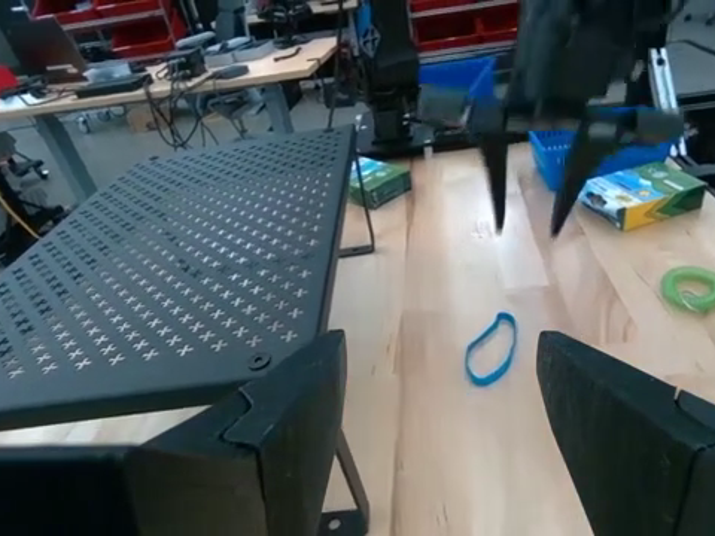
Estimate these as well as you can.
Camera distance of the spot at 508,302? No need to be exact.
about 41 cm

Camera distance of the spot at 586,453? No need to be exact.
about 8 cm

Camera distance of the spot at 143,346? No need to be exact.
about 23 cm

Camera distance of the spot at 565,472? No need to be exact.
about 27 cm

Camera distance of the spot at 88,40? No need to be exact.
about 416 cm

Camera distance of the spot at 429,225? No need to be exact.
about 55 cm

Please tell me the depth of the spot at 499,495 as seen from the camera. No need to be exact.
about 27 cm

